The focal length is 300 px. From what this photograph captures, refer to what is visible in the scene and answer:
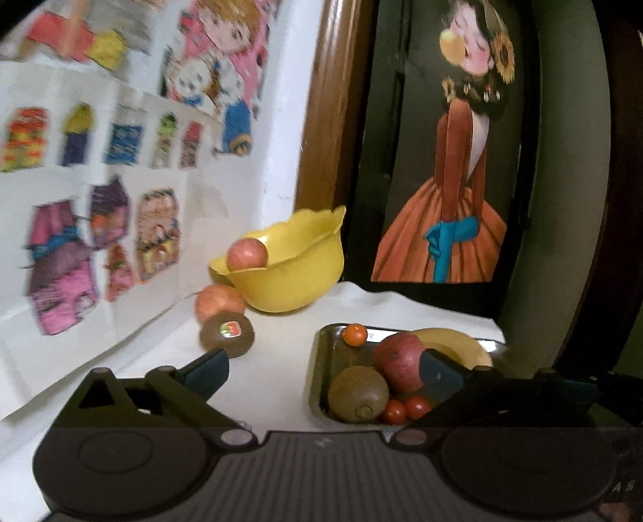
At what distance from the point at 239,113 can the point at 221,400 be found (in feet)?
1.377

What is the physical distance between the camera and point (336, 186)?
581 mm

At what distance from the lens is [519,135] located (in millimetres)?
902

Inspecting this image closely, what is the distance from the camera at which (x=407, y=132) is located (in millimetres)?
764

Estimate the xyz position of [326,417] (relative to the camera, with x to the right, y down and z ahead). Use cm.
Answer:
(0.2, 12.8, 25.6)

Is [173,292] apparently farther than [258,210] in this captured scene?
No

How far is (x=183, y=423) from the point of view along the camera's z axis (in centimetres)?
6.4

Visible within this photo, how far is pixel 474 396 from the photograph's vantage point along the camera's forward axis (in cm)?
7.9

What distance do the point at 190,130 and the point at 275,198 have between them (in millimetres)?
296

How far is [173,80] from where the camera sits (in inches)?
10.01

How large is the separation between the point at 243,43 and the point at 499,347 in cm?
63.2

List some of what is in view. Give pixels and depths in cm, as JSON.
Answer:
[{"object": "stickered kiwi", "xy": [227, 335], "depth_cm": 31.4}, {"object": "banana", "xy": [462, 345], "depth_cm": 30.6}, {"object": "red apple", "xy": [400, 361], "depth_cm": 28.6}, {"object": "peach-coloured apple", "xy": [219, 301], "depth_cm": 35.8}, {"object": "white cloth", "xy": [273, 374], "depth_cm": 32.5}, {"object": "yellow bowl", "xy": [289, 277], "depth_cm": 38.4}]

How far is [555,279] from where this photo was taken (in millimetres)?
1019

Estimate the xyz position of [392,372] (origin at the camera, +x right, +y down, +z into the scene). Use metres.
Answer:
(0.070, 0.093, 0.287)

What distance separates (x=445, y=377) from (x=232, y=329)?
25.5 centimetres

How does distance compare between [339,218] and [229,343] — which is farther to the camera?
[339,218]

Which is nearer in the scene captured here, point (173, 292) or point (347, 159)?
point (173, 292)

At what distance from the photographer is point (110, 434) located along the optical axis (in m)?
0.051
